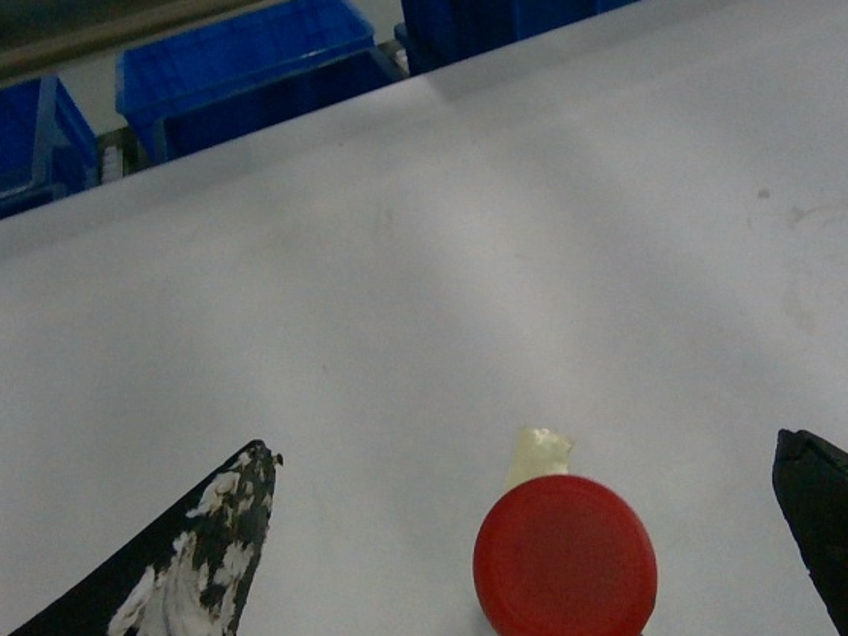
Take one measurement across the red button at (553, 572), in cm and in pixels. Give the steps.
Physical span ~ 3.5 cm
Opposite edges: (474, 572), (656, 572)
Apparent span = 656 - 474 = 182 px
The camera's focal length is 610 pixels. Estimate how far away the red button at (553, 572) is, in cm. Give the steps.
Distance from the camera = focal length * physical span / apparent span = 610 * 3.5 / 182 = 11.7 cm
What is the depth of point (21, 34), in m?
0.227
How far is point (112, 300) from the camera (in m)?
0.267
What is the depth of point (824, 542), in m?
0.090
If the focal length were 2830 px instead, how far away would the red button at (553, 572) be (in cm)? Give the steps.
Distance from the camera = focal length * physical span / apparent span = 2830 * 3.5 / 182 = 54.4 cm
